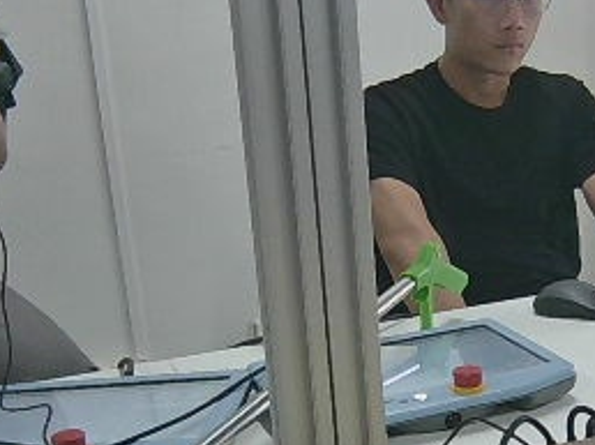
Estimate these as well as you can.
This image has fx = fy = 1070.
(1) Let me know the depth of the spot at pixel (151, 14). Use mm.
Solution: 2462
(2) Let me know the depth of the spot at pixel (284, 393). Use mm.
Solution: 590
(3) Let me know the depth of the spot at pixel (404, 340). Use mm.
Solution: 1195
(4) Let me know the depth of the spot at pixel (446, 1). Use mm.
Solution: 1670
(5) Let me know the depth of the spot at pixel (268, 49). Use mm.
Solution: 563
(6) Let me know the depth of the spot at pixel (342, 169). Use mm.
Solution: 583
